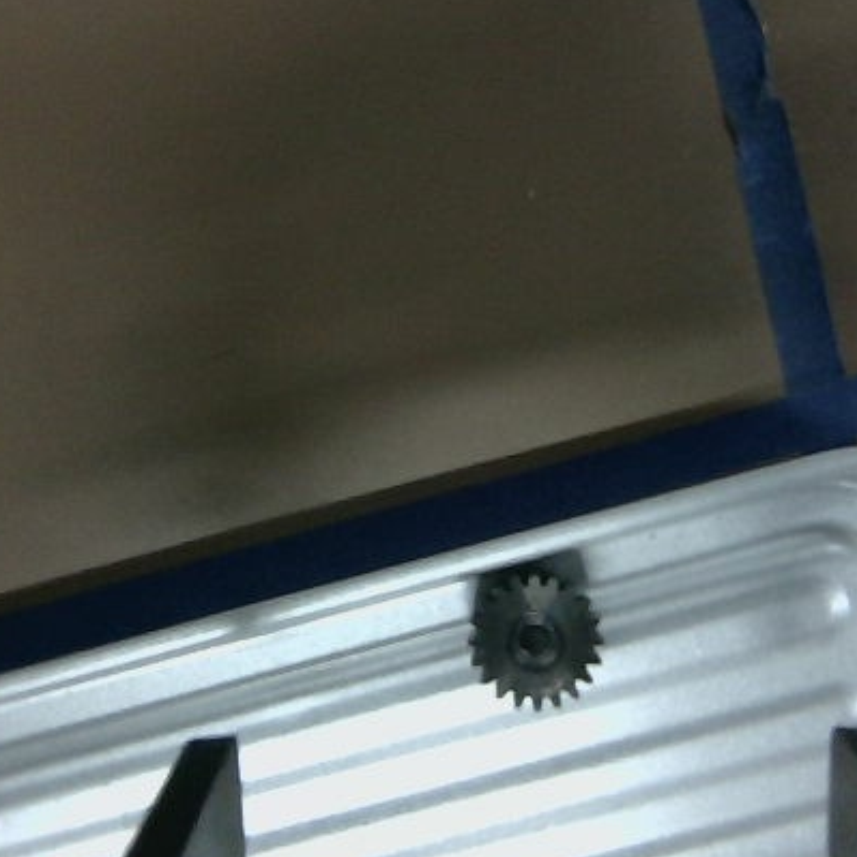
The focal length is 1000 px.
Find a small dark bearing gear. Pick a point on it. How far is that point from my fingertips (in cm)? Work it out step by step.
Where the fingertips would meet: pixel (528, 759), depth ≈ 16.0 cm
Small dark bearing gear: pixel (533, 641), depth ≈ 16.1 cm
Ahead = object depth − fingertip depth = 16.1 − 16.0 = 0.1 cm
Right of the fingertips ≈ 0.1 cm
Down from the fingertips ≈ -1.9 cm
Total distance = √(ahead² + right² + down²) = √(0.1² + 0.1² + (-1.9)²) = 1.9 cm
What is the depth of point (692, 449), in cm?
16.8
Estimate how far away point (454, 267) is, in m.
0.163
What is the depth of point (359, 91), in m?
0.159
